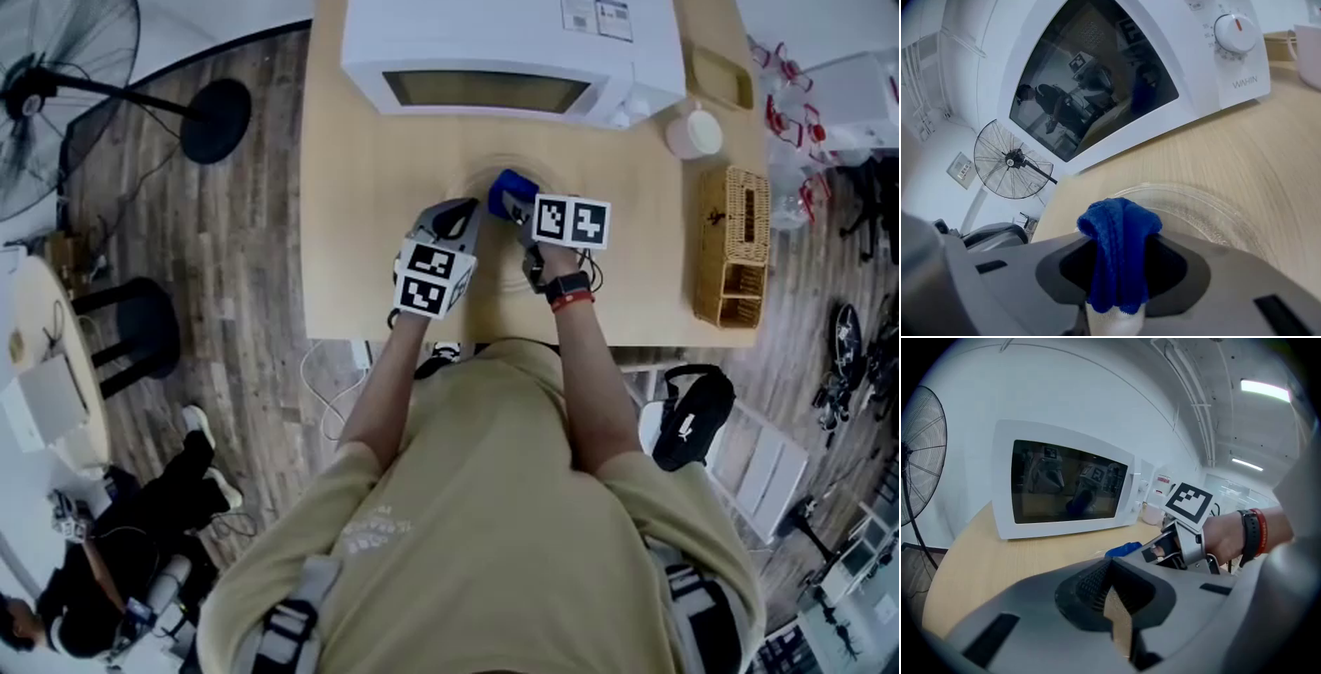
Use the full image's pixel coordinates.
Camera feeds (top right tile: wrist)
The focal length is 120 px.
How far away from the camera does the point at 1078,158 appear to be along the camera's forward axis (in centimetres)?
26.6

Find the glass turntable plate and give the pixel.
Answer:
[1206,210]

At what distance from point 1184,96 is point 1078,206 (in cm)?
25.5

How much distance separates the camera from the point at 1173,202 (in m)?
0.11

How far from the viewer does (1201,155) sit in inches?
4.55

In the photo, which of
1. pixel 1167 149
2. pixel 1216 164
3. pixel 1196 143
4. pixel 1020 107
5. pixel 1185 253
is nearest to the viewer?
pixel 1185 253

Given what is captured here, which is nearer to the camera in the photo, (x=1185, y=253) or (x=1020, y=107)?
(x=1185, y=253)

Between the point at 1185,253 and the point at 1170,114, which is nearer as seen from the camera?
the point at 1185,253

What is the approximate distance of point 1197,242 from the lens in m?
0.07

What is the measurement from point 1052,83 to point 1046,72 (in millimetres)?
18

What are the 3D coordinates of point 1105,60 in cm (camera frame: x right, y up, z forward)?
(-0.9, 12.2, 11.2)

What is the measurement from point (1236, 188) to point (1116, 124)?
0.552ft

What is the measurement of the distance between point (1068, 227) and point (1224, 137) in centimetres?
28.9

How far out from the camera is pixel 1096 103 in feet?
0.53

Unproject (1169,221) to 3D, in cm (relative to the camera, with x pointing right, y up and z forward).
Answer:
(5.4, -5.2, 10.1)

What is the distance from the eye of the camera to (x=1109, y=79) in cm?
13.0

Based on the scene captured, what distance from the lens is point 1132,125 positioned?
0.561 ft

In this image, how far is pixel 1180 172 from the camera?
0.407ft

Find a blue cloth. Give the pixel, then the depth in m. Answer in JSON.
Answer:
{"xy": [1118, 246], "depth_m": 0.083}
